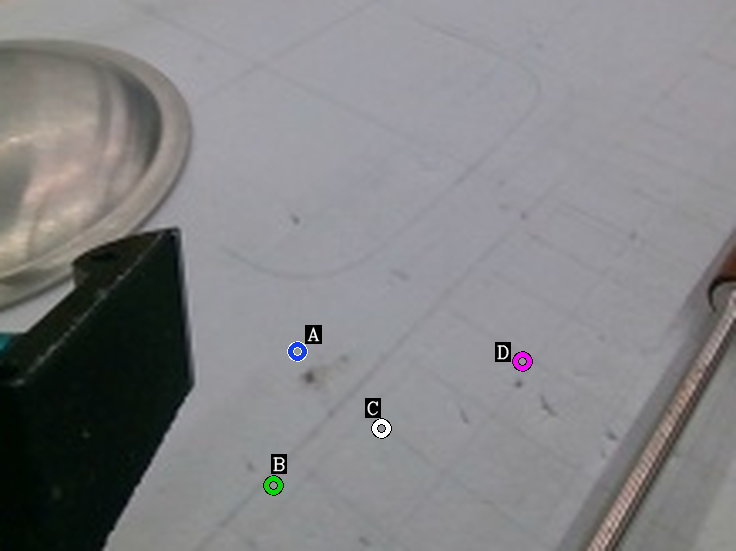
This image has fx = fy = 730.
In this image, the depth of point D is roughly 19 centimeters.
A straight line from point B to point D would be 7 centimeters long.
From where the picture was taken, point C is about 18 centimeters away.
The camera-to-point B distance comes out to 17 centimeters.
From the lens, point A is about 19 centimeters away.
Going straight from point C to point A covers 3 centimeters.
